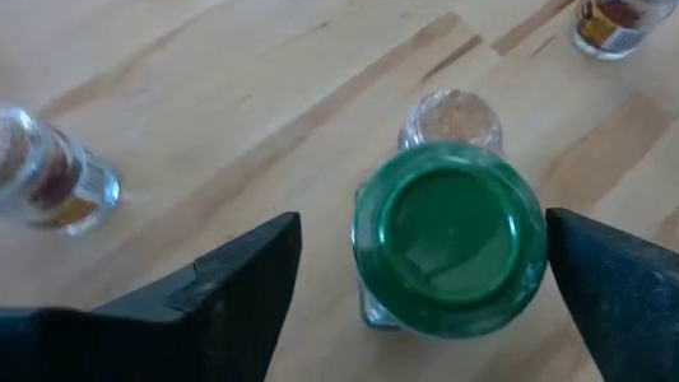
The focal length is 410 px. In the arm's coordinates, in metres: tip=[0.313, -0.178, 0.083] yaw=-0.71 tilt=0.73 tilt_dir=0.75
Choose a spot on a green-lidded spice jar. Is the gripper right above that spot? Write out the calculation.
Green-lidded spice jar: pixel (449, 238)
Spot straight below the gripper: (417, 228)
Error right in the image: about 0.005 m
Error up in the image: about -0.005 m
Image right, in the arm's axes = (cos(yaw), sin(yaw)) = (cos(-0.71), sin(-0.71)) = (0.758, -0.652)
Image up, in the arm's axes = (-sin(yaw), cos(yaw)) = (0.652, 0.758)
Move = error right * image right + error up * image up = 0.005 * (0.758, -0.652) + (-0.005) * (0.652, 0.758) = (0.001, -0.007) m
New position = tip + move = (0.313, -0.178) + (0.001, -0.007) = (0.314, -0.185) m
Distance to move = sqrt(0.001^2 + (-0.007)^2) = 0.007 m
Lined up (within 0.02 m)? 0.007 < 0.02, so yes
